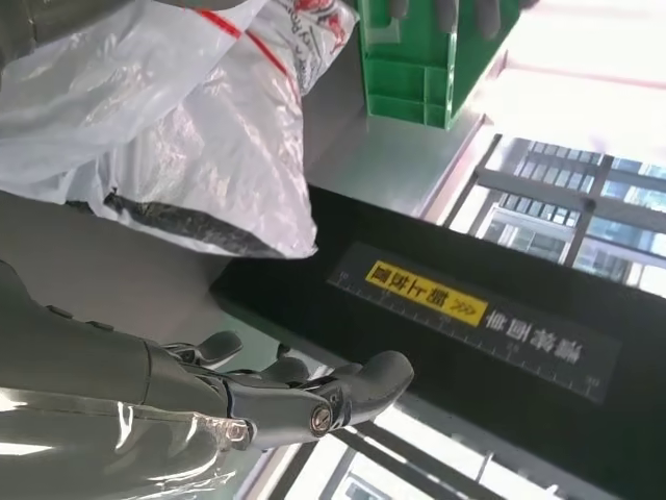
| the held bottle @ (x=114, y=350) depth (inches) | No held bottle visible |
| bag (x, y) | (x=186, y=136) |
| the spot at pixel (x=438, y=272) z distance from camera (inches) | 12.9 |
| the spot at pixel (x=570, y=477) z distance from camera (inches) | 9.7 |
